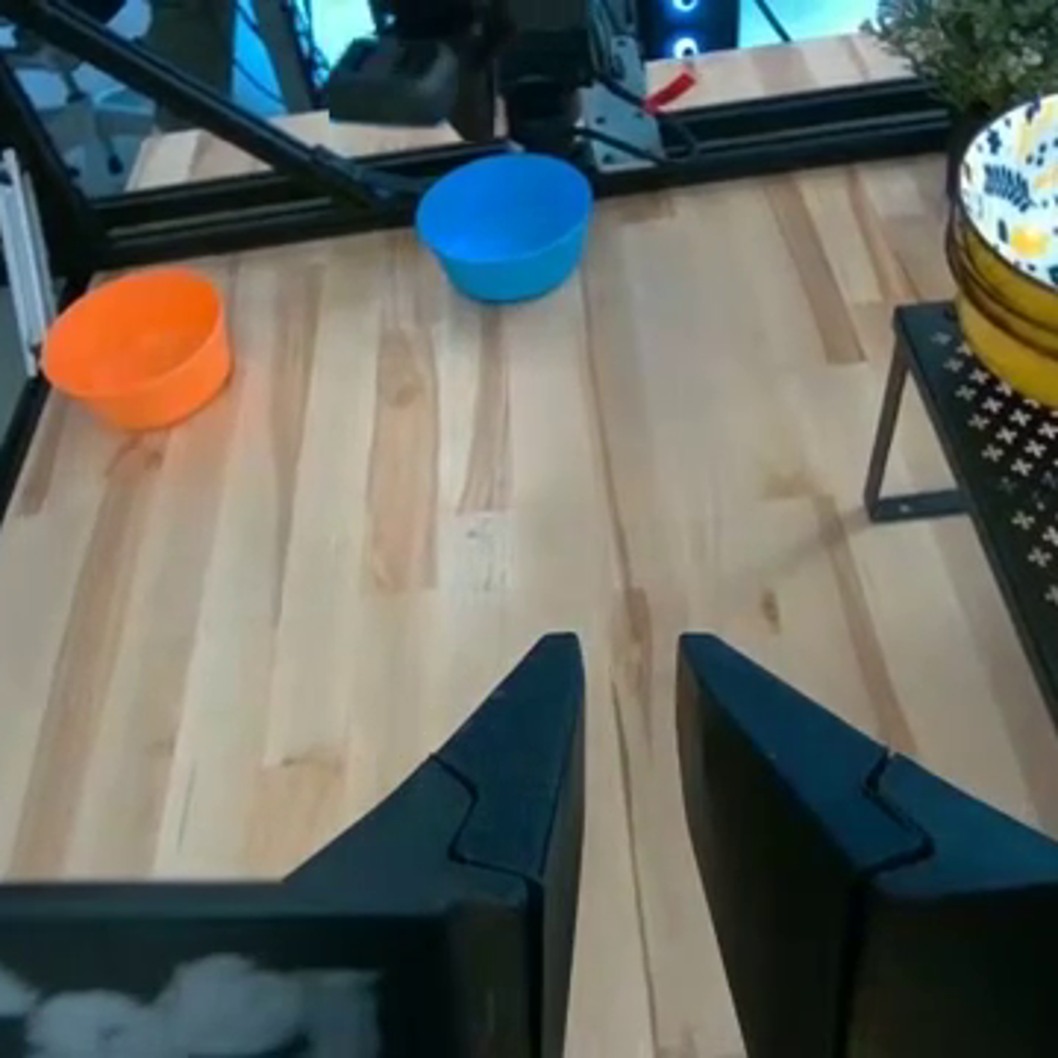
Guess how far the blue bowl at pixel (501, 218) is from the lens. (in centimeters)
67.2 centimeters.

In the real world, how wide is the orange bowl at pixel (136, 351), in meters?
0.117 meters.

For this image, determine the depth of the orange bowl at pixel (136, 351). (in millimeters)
645 millimeters.

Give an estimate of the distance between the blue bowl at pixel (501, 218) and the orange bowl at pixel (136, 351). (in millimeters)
265 millimeters.

